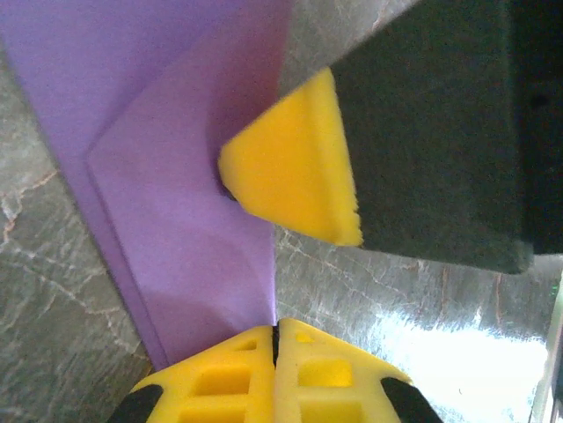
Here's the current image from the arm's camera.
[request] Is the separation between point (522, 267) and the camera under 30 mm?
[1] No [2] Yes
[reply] 1
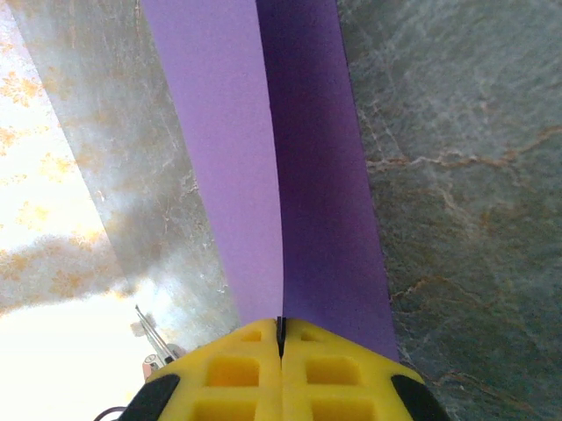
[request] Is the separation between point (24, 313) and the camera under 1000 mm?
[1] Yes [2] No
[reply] 1
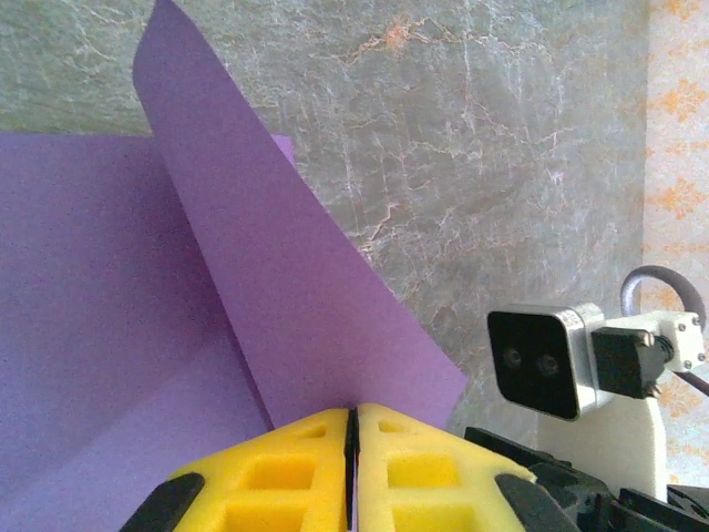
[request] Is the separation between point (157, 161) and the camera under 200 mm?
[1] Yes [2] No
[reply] 1
